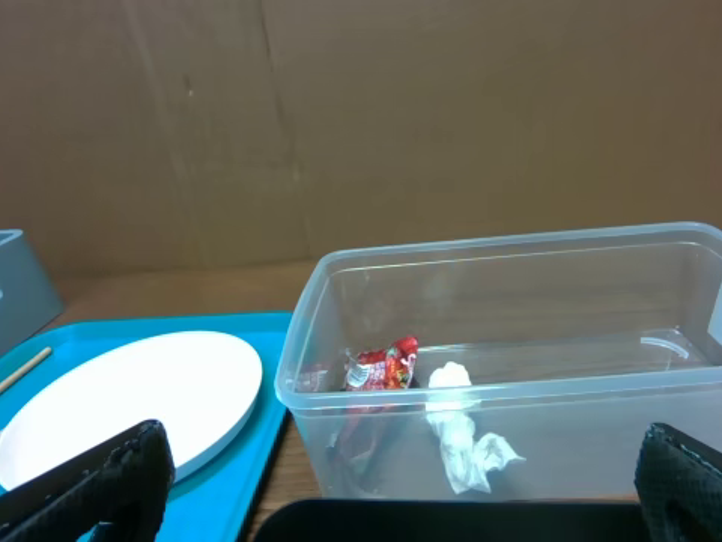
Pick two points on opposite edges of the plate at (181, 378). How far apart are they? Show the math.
Physical size ≈ 17.9 cm
Opposite edges: (15, 415), (253, 402)
Size in the image = sqrt((253 - 15)^2 + (415 - 402)^2) = 238 px
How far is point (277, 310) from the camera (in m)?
0.539
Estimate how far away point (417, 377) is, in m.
0.408
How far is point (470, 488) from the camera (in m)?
0.291
